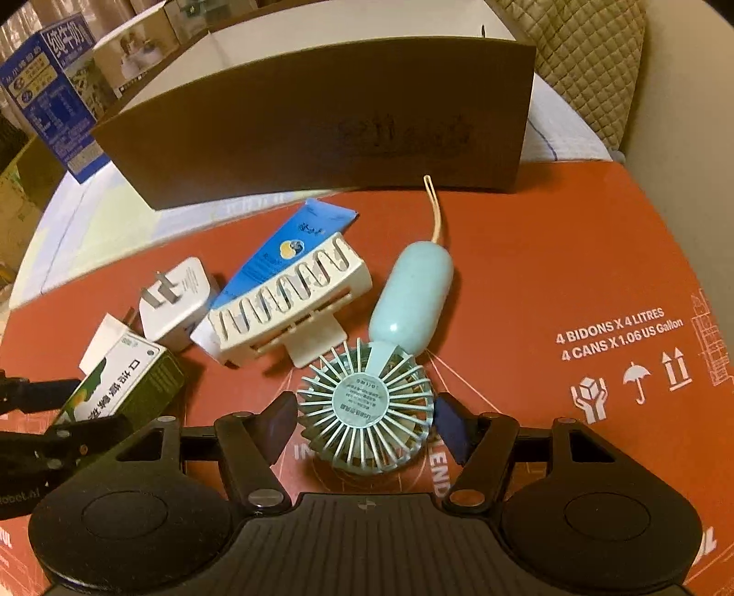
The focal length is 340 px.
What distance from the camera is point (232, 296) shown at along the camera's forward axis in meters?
0.197

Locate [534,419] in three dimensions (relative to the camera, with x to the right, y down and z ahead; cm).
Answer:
(8.7, 5.3, 15.7)

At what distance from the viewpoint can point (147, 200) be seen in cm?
27.3

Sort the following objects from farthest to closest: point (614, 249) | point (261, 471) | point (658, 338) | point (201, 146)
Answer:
point (201, 146)
point (614, 249)
point (658, 338)
point (261, 471)

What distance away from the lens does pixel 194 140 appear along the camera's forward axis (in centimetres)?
20.8

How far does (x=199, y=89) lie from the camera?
0.165 m

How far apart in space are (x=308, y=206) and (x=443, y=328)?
13.9 cm

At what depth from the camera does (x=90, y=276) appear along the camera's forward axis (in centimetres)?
27.6

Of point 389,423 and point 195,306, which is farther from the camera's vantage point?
point 195,306

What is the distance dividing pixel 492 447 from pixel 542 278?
0.497 ft

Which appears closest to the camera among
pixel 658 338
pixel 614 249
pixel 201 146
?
pixel 658 338

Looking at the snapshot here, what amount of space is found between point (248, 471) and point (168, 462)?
0.019 metres

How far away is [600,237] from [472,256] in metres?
0.101

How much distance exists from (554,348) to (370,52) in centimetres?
19.1

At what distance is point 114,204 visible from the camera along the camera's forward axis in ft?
1.052

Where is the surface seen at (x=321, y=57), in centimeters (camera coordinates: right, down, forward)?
(-2.4, -14.2, 14.7)

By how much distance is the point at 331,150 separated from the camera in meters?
0.215

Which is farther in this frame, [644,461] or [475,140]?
[475,140]

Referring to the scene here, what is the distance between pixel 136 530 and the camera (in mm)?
40

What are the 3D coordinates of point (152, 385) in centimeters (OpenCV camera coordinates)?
(-12.6, 4.0, 17.1)

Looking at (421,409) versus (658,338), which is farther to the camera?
(658,338)

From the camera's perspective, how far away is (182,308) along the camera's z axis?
0.195 meters

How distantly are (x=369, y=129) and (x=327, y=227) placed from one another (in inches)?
2.92
